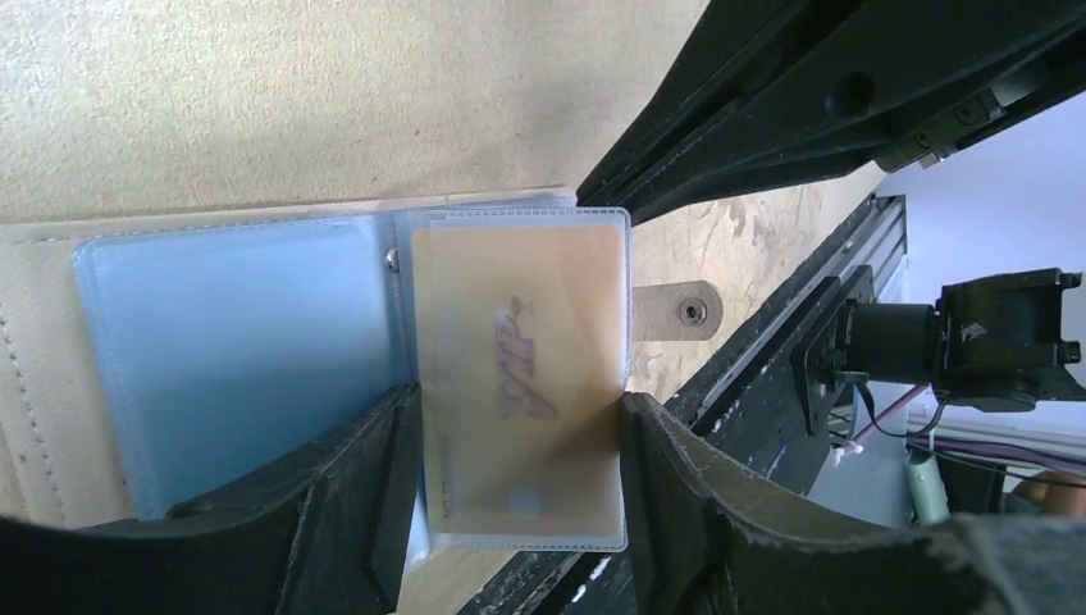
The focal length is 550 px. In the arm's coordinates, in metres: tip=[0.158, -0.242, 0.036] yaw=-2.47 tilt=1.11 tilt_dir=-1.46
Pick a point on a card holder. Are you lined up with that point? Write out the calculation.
Card holder: pixel (231, 346)
Spot straight below the gripper: (522, 401)
Offset right in the image ≈ -0.063 m
Offset up in the image ≈ 0.016 m
Image right, in the arm's axes = (cos(yaw), sin(yaw)) = (cos(-2.47), sin(-2.47)) = (-0.783, -0.622)
Image up, in the arm's axes = (-sin(yaw), cos(yaw)) = (0.622, -0.783)
Move = offset right × image right + offset up × image up = -0.063 × (-0.783, -0.622) + 0.016 × (0.622, -0.783) = (0.059, 0.027) m
Target = tip + move = (0.158, -0.242) + (0.059, 0.027) = (0.217, -0.215) m
Distance to move = √(0.059² + 0.027²) = 0.065 m
Lined up (within 0.02 m)? 0.065 ≥ 0.02, so no
